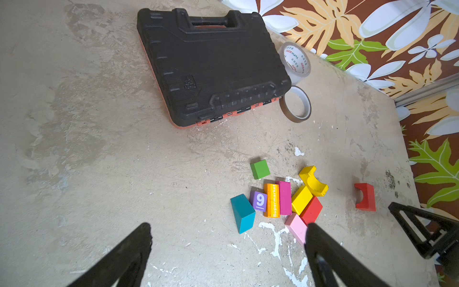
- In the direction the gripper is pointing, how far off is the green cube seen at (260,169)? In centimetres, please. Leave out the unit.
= 20.1
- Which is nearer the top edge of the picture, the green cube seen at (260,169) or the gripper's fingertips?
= the green cube seen at (260,169)
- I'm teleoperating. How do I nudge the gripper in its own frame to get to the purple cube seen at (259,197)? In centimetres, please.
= right: 5.9, down: 13.4, forward: 16.2
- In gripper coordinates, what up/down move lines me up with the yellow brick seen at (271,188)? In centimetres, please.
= down: 13.1
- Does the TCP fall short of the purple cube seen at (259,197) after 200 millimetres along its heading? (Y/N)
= N
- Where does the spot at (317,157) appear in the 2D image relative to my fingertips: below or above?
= above
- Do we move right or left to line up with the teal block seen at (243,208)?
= right
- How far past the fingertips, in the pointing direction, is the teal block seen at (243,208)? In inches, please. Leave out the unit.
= 5.5
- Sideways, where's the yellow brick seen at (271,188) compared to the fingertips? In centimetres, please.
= right: 8.7
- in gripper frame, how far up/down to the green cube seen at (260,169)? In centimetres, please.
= down: 10.3
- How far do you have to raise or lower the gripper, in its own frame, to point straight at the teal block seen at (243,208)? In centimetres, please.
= down: 13.5
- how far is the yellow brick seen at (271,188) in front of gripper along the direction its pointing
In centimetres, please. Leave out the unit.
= 18.2
